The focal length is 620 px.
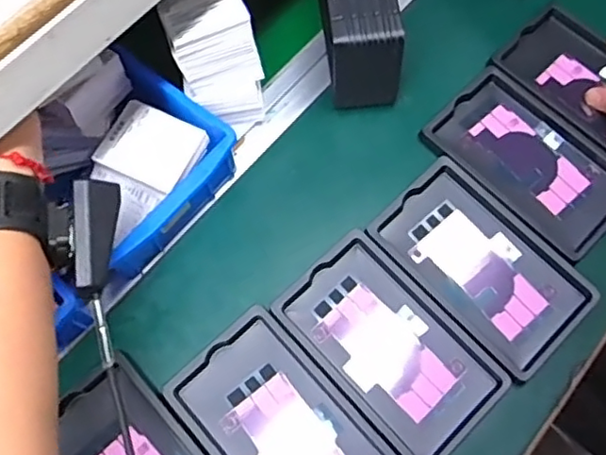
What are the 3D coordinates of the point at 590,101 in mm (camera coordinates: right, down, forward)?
(247, -108, 517)

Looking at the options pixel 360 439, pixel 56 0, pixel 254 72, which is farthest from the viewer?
pixel 254 72

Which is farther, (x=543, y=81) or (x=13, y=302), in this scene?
(x=543, y=81)

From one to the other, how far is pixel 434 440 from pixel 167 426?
18.5 centimetres

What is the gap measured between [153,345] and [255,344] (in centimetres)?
7.5

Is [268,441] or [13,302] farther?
[268,441]

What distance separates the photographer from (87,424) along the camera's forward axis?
0.443 metres

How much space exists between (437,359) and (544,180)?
0.562 ft

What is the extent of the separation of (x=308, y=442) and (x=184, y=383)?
96mm

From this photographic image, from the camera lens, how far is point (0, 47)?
0.294 m

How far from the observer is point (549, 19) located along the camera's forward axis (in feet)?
1.794

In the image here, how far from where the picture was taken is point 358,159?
51.6 centimetres

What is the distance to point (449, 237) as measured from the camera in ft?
1.587

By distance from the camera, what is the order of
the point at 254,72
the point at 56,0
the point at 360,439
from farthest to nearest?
the point at 254,72 → the point at 360,439 → the point at 56,0

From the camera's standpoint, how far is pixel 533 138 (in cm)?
50.6

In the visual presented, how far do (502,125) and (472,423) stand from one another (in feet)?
0.794

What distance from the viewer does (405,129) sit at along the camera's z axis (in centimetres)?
52.1

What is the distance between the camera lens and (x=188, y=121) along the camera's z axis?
475 mm

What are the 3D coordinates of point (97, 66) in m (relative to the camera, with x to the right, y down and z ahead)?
(-0.150, -0.118, 0.454)

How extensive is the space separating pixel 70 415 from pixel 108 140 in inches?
7.84

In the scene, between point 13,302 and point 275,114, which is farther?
point 275,114

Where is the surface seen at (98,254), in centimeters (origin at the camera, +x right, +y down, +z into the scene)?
(-12.3, 1.6, 37.8)

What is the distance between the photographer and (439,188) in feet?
1.628
